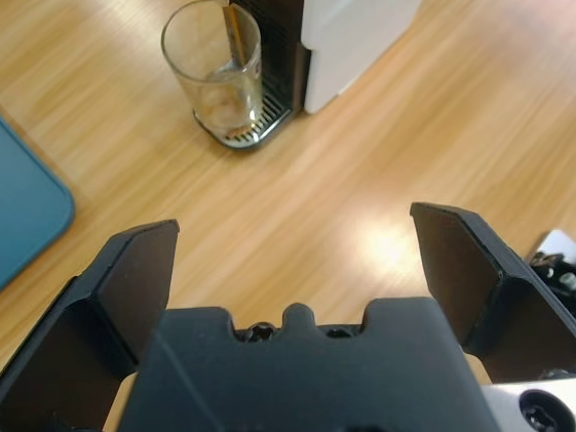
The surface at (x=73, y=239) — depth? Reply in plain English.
The surface at (x=73, y=239) has a depth from the camera of 303mm.
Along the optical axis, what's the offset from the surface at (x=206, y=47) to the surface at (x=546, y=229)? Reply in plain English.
From the viewpoint, the surface at (x=546, y=229) is farther than the surface at (x=206, y=47) by approximately 42mm.
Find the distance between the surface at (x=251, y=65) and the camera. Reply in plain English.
The surface at (x=251, y=65) appears at a camera distance of 235mm.
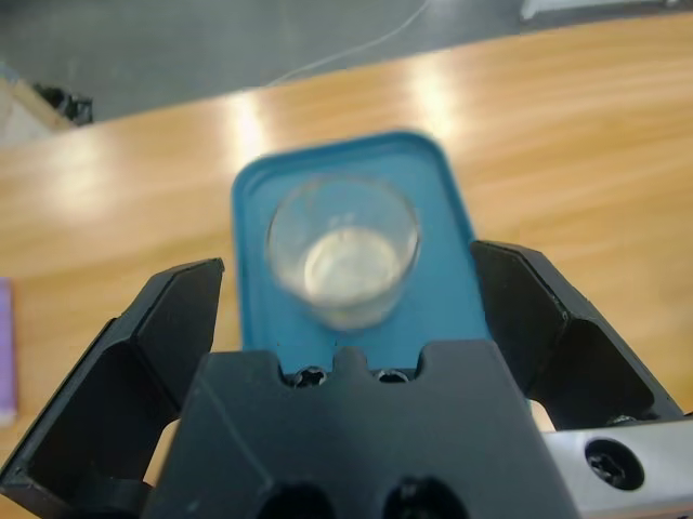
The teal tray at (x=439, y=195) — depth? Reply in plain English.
The teal tray at (x=439, y=195) has a depth from the camera of 243mm.
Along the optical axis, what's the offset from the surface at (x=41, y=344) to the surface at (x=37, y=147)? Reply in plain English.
From the viewpoint, the surface at (x=37, y=147) is farther than the surface at (x=41, y=344) by approximately 68mm.
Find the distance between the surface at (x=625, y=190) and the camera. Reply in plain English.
The surface at (x=625, y=190) appears at a camera distance of 233mm.
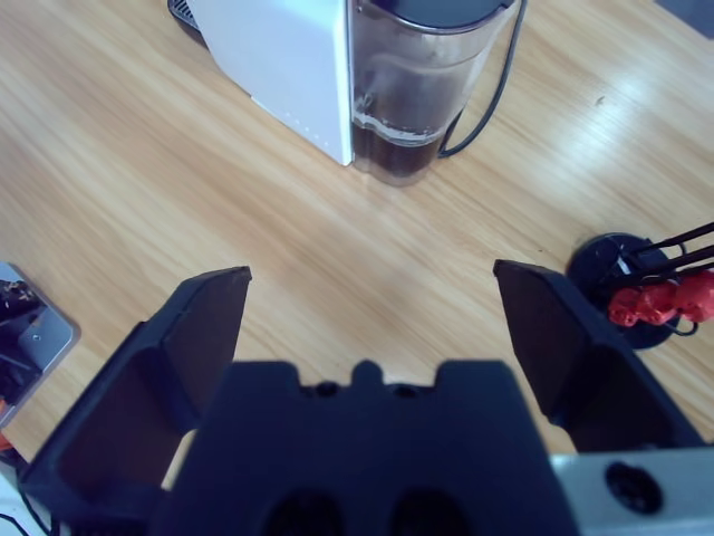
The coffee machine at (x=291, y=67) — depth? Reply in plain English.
The coffee machine at (x=291, y=67) has a depth from the camera of 243mm.
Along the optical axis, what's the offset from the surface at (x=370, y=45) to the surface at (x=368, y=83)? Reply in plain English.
From the viewpoint, the surface at (x=368, y=83) is farther than the surface at (x=370, y=45) by approximately 31mm.
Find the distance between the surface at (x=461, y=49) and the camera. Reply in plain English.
The surface at (x=461, y=49) appears at a camera distance of 174mm.
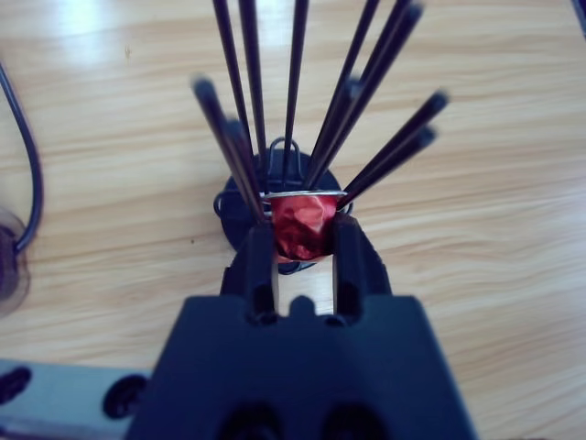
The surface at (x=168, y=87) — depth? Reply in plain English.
The surface at (x=168, y=87) has a depth from the camera of 249mm.
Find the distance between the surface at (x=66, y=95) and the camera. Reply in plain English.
The surface at (x=66, y=95) appears at a camera distance of 238mm.
